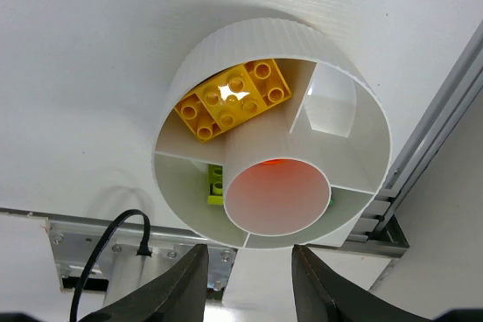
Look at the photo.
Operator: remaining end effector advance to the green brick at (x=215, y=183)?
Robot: 0.096 m
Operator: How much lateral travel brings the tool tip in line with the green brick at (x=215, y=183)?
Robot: 0.026 m left
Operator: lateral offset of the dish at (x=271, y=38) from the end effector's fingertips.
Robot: 0.012 m right
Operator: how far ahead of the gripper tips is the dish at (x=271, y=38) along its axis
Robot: 0.104 m
